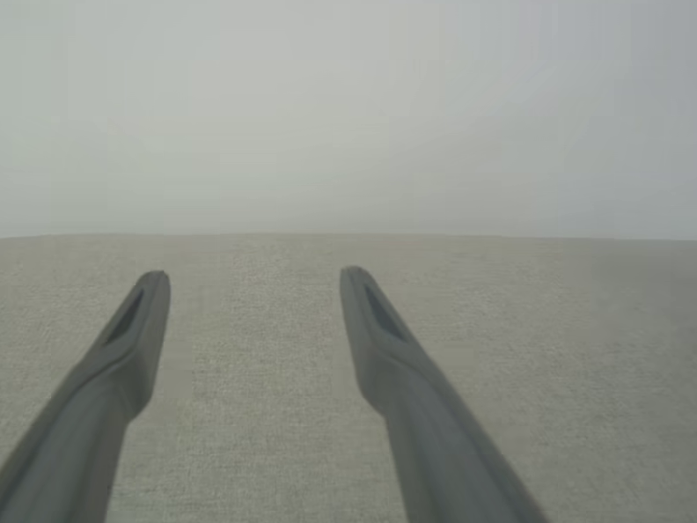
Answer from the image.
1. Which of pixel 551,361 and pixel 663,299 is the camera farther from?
pixel 663,299
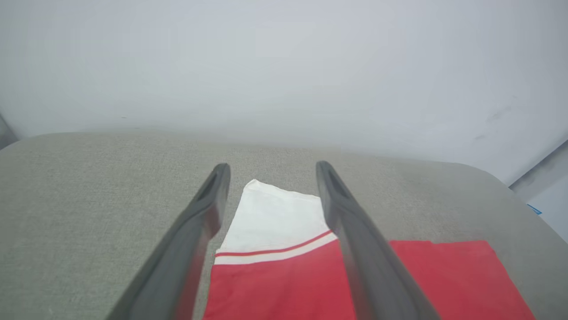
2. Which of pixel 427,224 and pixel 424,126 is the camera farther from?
pixel 424,126
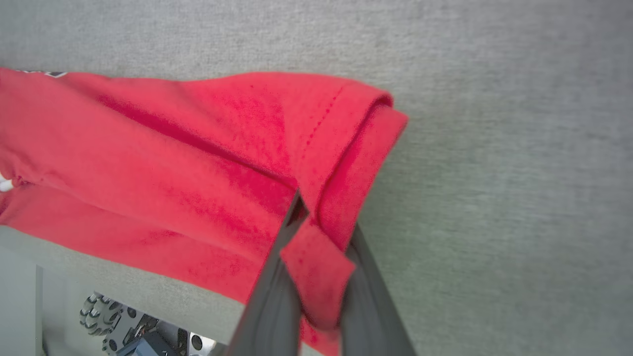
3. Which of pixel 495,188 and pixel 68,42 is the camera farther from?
pixel 68,42
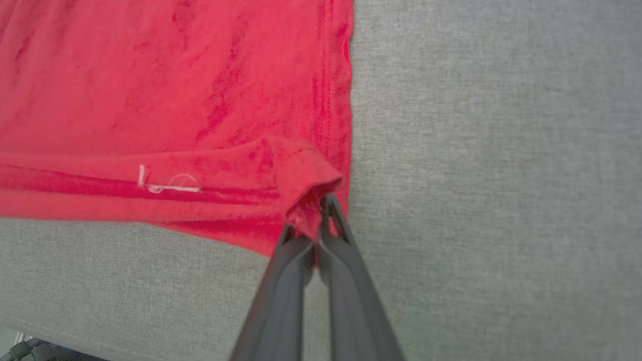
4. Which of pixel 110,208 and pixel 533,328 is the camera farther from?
pixel 110,208
